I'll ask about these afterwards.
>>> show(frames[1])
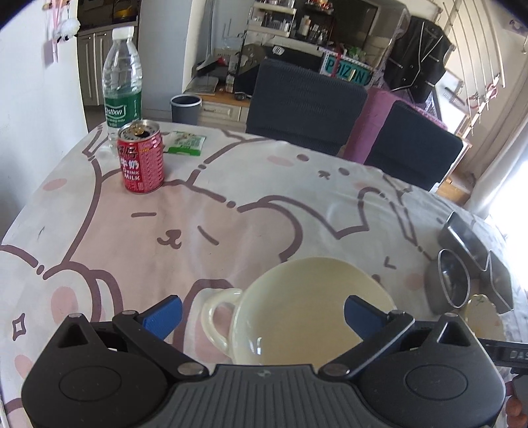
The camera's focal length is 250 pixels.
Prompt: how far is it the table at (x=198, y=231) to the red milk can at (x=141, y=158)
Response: Around 126 mm, point to point.

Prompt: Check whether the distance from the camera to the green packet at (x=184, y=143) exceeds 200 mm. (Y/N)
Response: Y

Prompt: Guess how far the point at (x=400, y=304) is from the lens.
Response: Roughly 311 mm.

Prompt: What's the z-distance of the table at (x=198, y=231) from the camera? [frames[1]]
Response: I'd estimate 313 mm.

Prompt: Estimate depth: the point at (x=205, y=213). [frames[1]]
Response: That's 333 mm.

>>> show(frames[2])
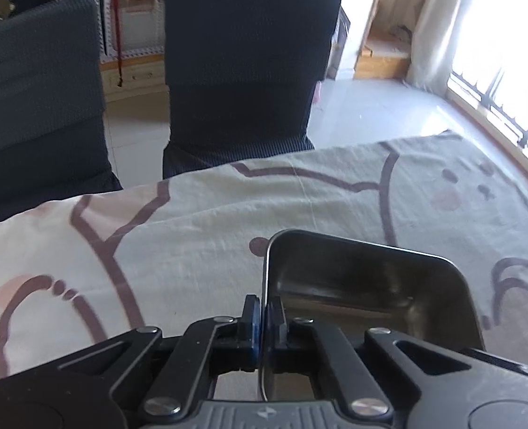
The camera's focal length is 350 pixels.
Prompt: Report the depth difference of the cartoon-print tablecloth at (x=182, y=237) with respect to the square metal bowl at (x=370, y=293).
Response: That's about 89 mm.

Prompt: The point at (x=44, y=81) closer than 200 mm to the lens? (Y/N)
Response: N

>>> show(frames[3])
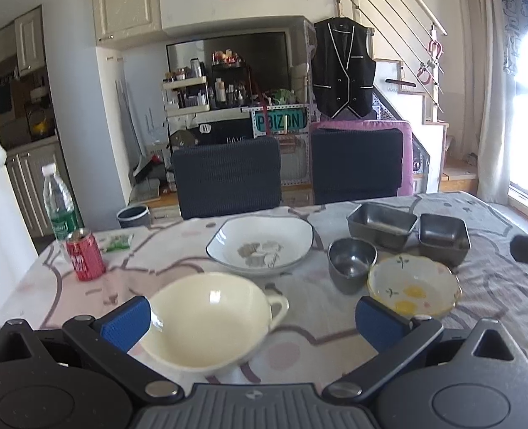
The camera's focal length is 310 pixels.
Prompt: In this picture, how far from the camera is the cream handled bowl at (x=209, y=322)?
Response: Close to 444 mm.

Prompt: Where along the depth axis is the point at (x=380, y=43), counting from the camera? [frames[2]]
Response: It's about 2311 mm away.

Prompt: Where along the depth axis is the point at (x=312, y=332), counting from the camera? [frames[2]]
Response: Depth: 100 mm.

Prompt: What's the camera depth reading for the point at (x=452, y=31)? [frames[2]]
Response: Looks like 2099 mm.

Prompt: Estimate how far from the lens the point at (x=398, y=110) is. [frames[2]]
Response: Approximately 2089 mm.

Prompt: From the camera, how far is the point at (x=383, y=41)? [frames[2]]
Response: I'd estimate 2356 mm.

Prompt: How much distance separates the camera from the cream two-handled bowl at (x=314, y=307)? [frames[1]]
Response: Its depth is about 260 mm.

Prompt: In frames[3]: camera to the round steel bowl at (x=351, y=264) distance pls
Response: 542 mm, roughly.

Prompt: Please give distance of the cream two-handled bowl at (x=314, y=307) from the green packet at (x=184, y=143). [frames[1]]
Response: 360 mm or so.

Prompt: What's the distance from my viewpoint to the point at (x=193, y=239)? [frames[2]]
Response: About 301 mm from the camera.

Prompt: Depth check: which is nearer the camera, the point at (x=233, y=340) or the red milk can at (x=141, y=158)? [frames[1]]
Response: The closer one is the point at (x=233, y=340).

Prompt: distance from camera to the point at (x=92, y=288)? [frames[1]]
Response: The depth is 231 mm.

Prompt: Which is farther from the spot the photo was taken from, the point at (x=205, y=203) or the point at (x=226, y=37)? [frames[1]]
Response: The point at (x=226, y=37) sits farther back.

